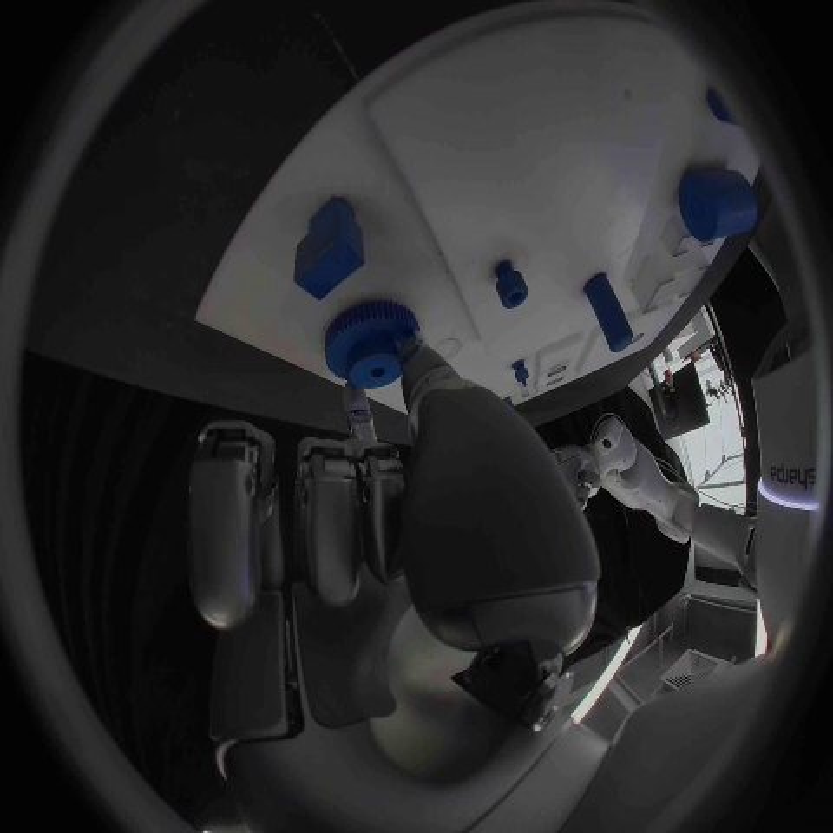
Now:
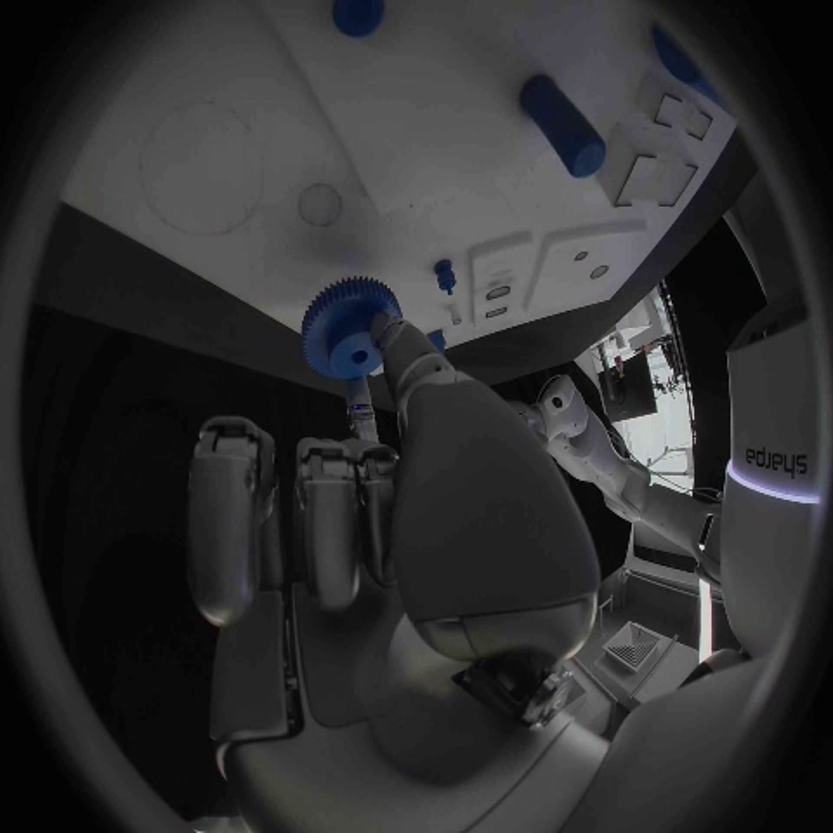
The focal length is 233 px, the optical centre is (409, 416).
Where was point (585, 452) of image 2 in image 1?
[636, 483]
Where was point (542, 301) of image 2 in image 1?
[591, 364]
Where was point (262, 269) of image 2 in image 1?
[394, 381]
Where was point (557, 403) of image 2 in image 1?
[607, 444]
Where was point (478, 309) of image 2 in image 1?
[541, 382]
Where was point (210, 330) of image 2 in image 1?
[335, 414]
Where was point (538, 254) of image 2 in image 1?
[588, 341]
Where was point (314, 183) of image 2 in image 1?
[445, 337]
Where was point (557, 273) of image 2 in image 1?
[603, 348]
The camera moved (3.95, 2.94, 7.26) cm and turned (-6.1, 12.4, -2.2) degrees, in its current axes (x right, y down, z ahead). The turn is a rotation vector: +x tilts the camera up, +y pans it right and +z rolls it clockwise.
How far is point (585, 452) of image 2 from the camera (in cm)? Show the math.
Match in image 1: (636, 483)
Lens distortion: too large to triangulate
Depth: about 37.3 cm
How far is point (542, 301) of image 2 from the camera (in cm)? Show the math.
Match in image 1: (591, 364)
Lens distortion: too large to triangulate
Depth: about 23.8 cm
